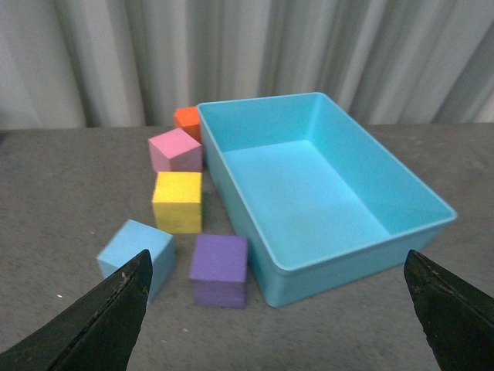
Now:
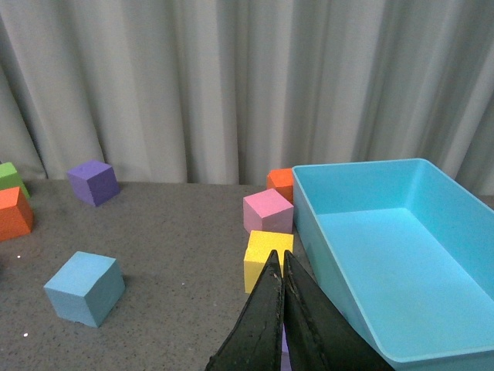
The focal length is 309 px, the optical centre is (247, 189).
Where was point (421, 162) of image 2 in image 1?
[318, 96]
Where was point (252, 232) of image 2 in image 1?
[160, 173]
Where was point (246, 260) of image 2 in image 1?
[156, 201]
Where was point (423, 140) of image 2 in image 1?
[322, 74]
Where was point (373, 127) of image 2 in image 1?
[277, 62]
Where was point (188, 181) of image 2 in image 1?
[87, 125]
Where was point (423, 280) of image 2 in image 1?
[319, 202]
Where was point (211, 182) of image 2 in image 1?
[114, 125]
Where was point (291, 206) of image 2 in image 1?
[198, 145]
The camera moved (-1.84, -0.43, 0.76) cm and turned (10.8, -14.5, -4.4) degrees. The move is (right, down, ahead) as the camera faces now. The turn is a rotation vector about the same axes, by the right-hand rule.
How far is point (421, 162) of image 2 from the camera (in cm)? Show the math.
In image 1: (318, 96)
Lens distortion: small
Corrected for the turn = (318, 96) rotated by (-10.8, 14.5, 4.4) degrees = (408, 160)
Parallax in x = 408 - 421 = -13 px
Pixels from centre = 408 - 247 = 161 px
Depth = (focal length · move right - pixels from centre · move ahead) / parallax = (309 · (-1.84) - 161 · 0.76) / (-13) = (-568.56 - 122.36) / (-13) = -690.92 / (-13) = 53.1 cm
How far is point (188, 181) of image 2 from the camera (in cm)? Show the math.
In image 1: (87, 125)
Lens distortion: small
Corrected for the turn = (87, 125) rotated by (-10.8, 14.5, 4.4) degrees = (181, 179)
Parallax in x = 181 - 188 = -7 px, too small to triangulate
Estimated depth ≈ 69.7 cm
